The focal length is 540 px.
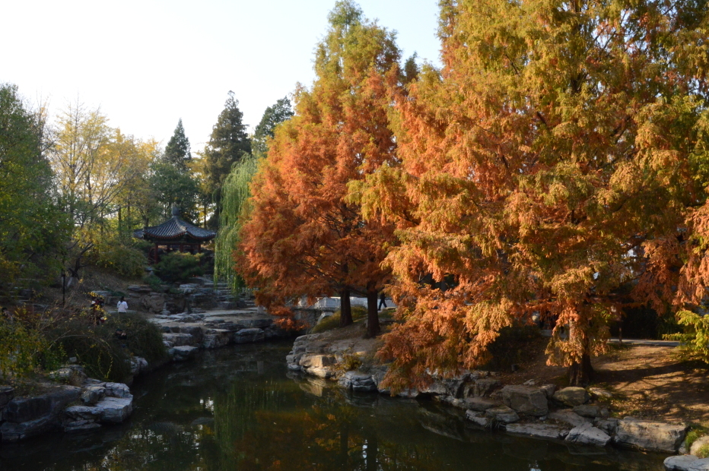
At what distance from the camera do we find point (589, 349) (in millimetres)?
7642

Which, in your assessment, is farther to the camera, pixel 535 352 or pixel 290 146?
pixel 290 146

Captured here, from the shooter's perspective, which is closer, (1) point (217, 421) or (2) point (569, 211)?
(2) point (569, 211)

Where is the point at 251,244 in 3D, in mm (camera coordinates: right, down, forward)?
(-2450, 227, 12658)

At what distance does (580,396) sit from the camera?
27.9ft

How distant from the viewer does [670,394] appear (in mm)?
8266

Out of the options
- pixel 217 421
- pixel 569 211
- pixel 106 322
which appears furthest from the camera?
pixel 106 322

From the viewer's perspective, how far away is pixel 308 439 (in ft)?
27.2

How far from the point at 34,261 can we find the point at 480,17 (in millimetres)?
15412

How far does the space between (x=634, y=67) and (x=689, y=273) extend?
2926 mm

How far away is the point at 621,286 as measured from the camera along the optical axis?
9403 millimetres

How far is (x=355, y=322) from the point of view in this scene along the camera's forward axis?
51.9 ft

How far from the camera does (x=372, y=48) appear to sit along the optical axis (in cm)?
1320

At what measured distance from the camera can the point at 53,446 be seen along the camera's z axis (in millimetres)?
7780

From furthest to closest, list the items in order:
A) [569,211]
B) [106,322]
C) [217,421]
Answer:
[106,322]
[217,421]
[569,211]

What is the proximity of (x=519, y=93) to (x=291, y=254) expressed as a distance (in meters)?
6.33

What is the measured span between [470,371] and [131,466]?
6.12 meters

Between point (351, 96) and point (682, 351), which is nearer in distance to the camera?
point (682, 351)

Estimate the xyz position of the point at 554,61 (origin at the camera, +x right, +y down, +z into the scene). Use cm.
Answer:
(289, -252, 787)

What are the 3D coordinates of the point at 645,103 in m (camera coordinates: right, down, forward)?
(4.06, -1.84, 7.61)

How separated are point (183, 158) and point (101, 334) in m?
35.2

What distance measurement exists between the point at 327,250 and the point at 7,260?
736cm

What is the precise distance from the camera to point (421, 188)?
762cm
